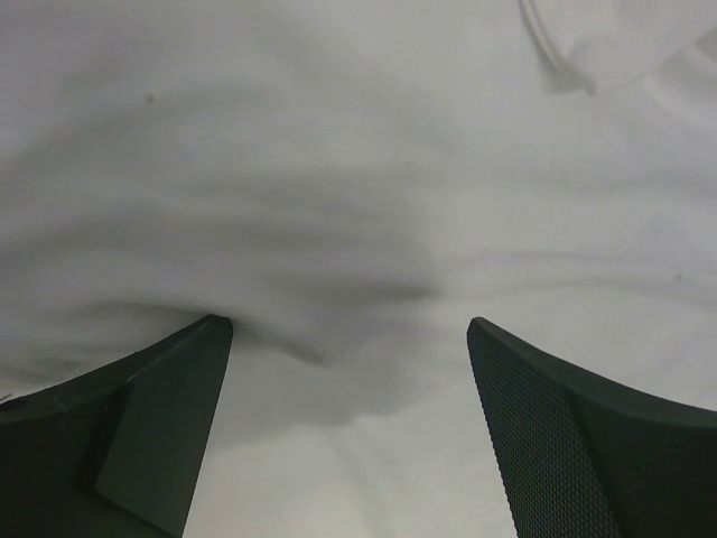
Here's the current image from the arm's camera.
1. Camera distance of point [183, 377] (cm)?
11.0 cm
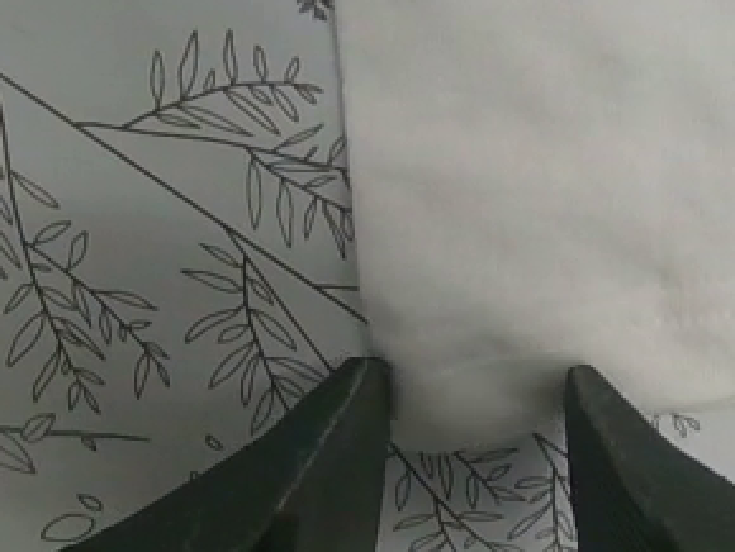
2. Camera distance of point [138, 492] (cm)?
16.2 cm
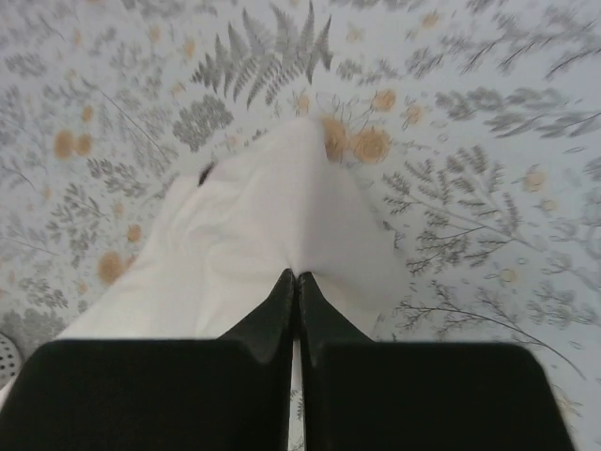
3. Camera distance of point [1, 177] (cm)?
52.0 cm
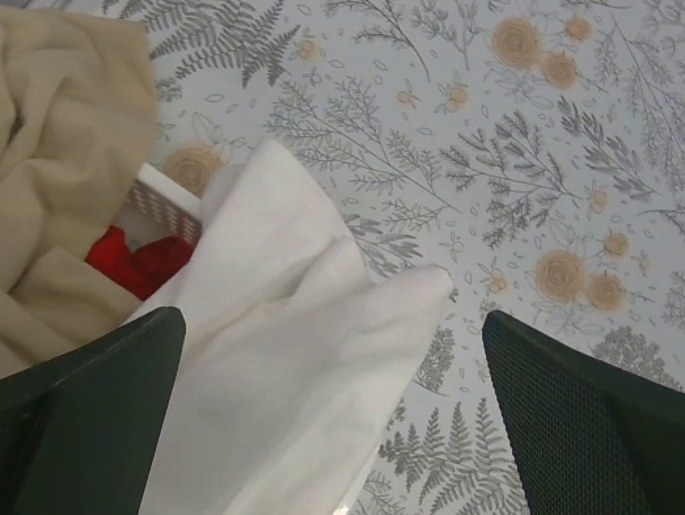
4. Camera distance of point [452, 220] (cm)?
37.9 cm
